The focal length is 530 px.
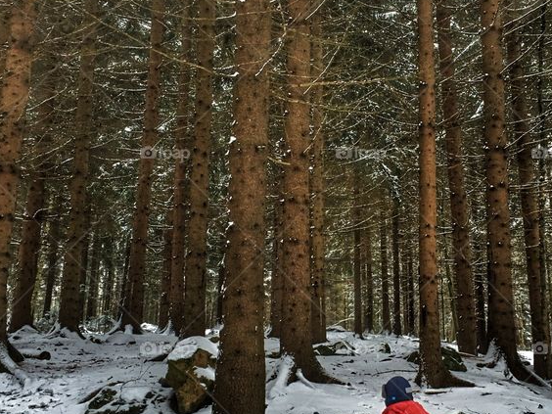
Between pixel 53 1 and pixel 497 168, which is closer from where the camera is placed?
pixel 497 168

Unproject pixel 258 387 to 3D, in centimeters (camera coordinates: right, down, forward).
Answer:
(-16, 184, 546)

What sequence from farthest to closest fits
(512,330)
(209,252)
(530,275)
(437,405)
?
(209,252)
(530,275)
(512,330)
(437,405)

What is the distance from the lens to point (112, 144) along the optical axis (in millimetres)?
22629

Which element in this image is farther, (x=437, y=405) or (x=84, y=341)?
(x=84, y=341)

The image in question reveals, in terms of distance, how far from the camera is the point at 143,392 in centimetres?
920

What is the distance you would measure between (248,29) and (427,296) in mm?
5472

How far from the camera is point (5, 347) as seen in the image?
36.2ft

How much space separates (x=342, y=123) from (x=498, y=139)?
212 inches

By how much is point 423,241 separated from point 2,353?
27.0 feet

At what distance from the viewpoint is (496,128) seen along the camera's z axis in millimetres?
10925

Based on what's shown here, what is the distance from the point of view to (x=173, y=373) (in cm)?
920

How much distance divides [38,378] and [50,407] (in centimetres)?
188

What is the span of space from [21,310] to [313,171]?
30.8ft

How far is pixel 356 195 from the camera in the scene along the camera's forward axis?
20.4 m

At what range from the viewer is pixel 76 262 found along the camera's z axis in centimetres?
1589

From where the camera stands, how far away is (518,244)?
19.8m

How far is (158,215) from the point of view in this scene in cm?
2959

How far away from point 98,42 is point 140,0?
11.9 metres

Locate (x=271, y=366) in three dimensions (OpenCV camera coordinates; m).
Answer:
(-0.06, 3.32, 11.08)

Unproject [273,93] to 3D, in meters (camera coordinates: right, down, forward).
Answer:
(-0.01, -1.69, 8.00)

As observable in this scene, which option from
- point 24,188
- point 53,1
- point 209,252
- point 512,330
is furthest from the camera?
point 209,252

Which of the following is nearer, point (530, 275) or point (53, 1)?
point (530, 275)
